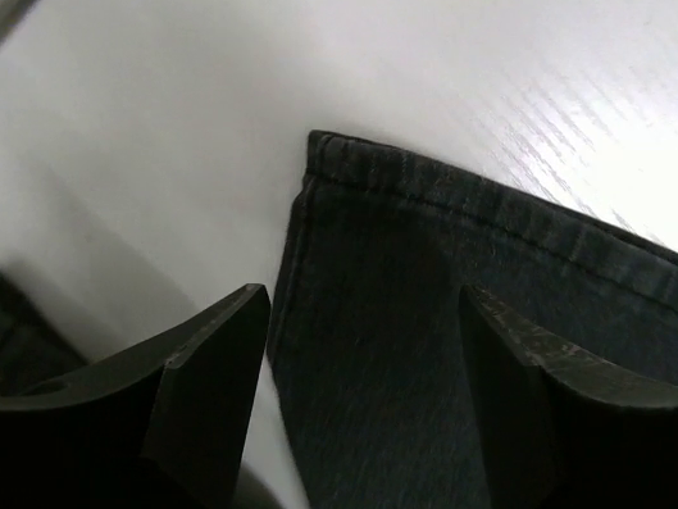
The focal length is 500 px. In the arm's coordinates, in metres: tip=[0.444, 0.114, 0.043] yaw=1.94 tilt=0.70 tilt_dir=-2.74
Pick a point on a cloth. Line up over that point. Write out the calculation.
Cloth: pixel (392, 228)
Going straight down, the gripper lands at: (364, 275)
Error right in the picture ≈ 0.009 m
Error up in the picture ≈ 0.016 m
Picture right, in the arm's axes = (cos(yaw), sin(yaw)) = (cos(1.94), sin(1.94)) = (-0.361, 0.933)
Picture up, in the arm's axes = (-sin(yaw), cos(yaw)) = (-0.933, -0.361)
Move = error right × picture right + error up × picture up = 0.009 × (-0.361, 0.933) + 0.016 × (-0.933, -0.361) = (-0.018, 0.003) m
New position = tip + move = (0.444, 0.114) + (-0.018, 0.003) = (0.426, 0.117) m
Length of the move = √((-0.018)² + 0.003²) = 0.018 m
Lined up to begin with (within 0.02 m)? 0.018 < 0.02, so yes
